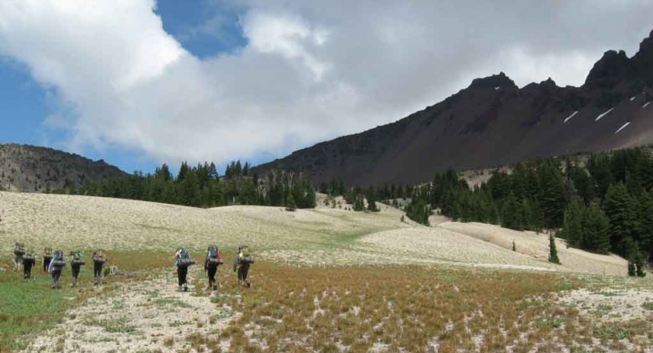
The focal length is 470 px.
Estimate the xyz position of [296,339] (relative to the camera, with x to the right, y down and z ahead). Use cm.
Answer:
(-101, 549, 1584)

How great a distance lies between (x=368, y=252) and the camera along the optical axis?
58156mm

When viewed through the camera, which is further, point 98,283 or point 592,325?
point 98,283

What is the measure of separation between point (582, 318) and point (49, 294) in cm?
2425

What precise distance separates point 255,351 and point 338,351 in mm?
2534

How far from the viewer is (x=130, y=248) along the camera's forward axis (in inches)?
1829

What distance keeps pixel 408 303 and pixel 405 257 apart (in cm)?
3466

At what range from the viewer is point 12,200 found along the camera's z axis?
64.4 m

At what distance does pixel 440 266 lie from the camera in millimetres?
44875

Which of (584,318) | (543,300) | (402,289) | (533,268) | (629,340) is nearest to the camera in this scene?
(629,340)

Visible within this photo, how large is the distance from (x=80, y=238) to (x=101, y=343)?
39.8 m

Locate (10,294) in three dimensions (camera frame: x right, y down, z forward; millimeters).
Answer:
(-15032, 5614, 22344)

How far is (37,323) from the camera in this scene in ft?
54.7

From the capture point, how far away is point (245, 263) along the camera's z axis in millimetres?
26078

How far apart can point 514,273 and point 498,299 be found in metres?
17.0

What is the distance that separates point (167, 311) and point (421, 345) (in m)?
10.8

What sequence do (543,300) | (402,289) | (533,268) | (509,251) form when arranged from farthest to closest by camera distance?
1. (509,251)
2. (533,268)
3. (402,289)
4. (543,300)

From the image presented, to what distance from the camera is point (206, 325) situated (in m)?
17.2

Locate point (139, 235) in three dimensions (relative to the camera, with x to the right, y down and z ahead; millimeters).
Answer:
(-21716, 6889, 54656)

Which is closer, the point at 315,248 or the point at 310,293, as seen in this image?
the point at 310,293

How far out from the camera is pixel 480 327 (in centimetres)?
1756

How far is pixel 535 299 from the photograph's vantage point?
22938 mm

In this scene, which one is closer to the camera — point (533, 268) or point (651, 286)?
point (651, 286)
